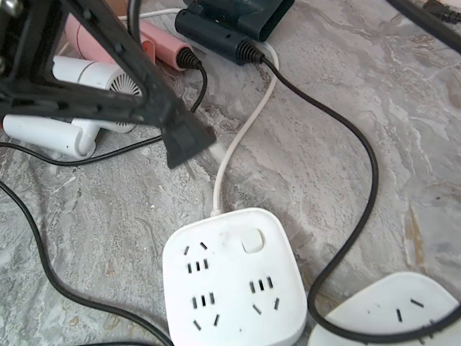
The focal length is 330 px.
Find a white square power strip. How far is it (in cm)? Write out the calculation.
Pixel: (234, 288)
Opposite edges: (165, 306), (298, 269)
Span in the image = √((298 - 165)² + (306 - 269)²) = 138 px
Actual span ≈ 9.7 cm
Depth = focal length × actual span / span in the image = 330 × 9.7 / 138 = 23.2 cm
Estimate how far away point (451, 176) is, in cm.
27.7
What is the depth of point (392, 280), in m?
0.215
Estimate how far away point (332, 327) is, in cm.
20.4
